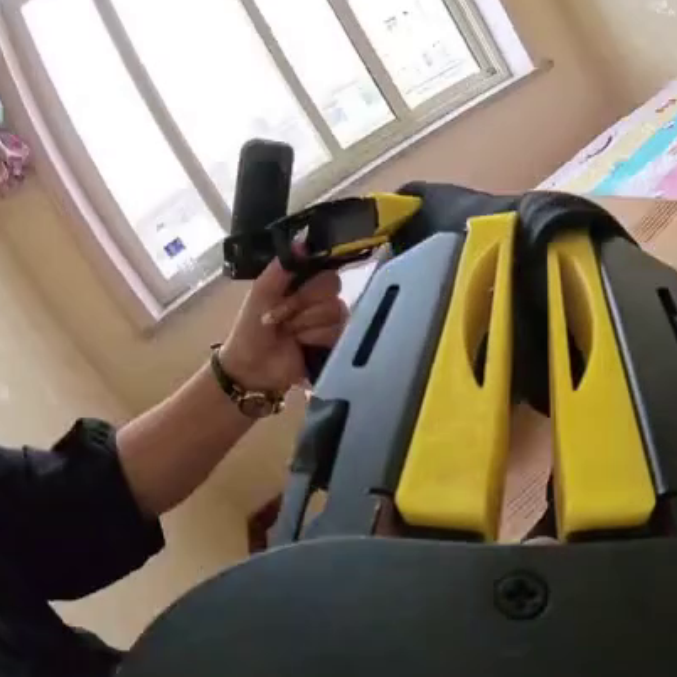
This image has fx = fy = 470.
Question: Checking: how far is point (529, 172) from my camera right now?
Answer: That's 163 cm.

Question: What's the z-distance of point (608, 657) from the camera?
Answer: The camera is 4 cm from point (608, 657).

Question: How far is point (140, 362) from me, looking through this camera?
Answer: Looks like 173 cm.

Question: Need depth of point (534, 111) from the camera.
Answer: Somewhere near 156 cm.

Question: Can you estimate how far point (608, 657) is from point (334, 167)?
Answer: They're about 176 cm apart.

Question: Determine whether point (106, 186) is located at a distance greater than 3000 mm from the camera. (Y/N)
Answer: N

